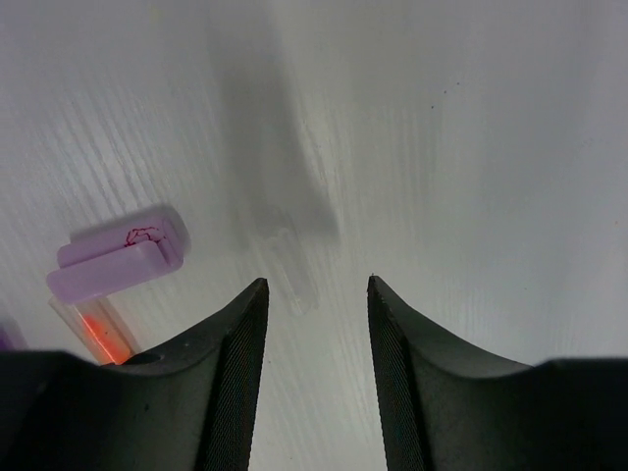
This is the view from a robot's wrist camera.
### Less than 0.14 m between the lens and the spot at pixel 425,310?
Nope

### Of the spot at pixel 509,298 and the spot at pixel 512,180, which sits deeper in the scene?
The more distant is the spot at pixel 509,298.

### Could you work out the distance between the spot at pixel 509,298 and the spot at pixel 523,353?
approx 0.048 m

